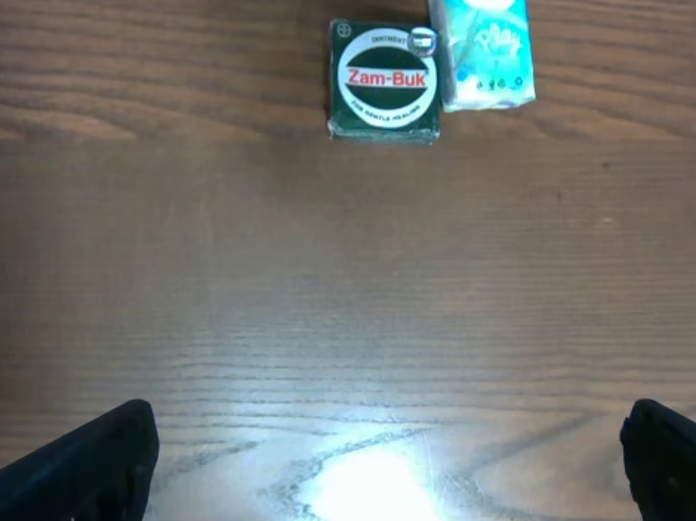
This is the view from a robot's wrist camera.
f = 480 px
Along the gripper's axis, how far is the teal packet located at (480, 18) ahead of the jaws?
22.8 cm.
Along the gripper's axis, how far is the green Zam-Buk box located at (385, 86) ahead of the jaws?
21.4 cm.
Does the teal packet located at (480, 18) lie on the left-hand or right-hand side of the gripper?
Right.
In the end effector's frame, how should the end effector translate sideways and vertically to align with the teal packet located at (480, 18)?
Right 5.2 cm, up 7.5 cm.
